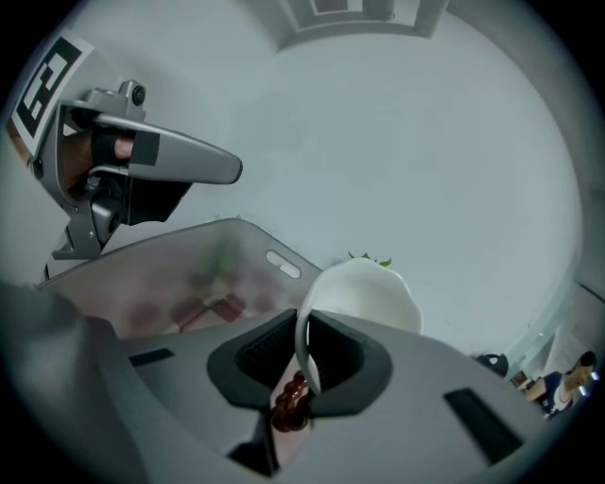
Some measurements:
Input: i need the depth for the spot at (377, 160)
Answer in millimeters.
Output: Estimated at 363 mm.
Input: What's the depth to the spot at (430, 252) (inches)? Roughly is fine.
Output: 15 in from the camera.
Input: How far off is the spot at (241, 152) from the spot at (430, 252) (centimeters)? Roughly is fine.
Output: Just about 76 cm.
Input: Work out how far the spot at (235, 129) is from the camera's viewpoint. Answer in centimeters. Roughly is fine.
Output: Approximately 45 cm.
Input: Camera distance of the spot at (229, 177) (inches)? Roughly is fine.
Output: Close to 4 in.
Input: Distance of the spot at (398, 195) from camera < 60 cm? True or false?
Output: true
